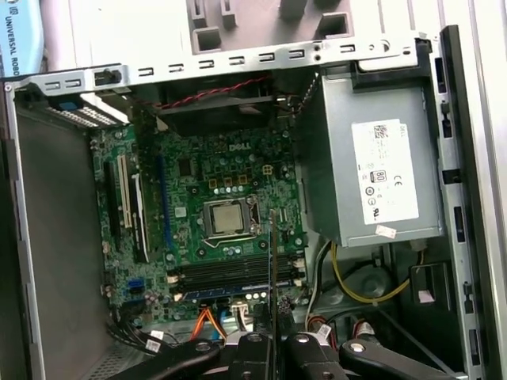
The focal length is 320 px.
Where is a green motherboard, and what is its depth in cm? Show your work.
Location: (187, 202)
Endpoints: (101, 220), (299, 201)
Apparent size = sqrt((299 - 101)^2 + (220 - 201)^2) = 199 px
Physical size ≈ 24.1 cm
Depth = focal length * physical size / apparent size = 320 * 24.1 / 199 = 38.8 cm
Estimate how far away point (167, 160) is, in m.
0.382
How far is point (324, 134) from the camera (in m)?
0.253
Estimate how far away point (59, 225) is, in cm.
30.4
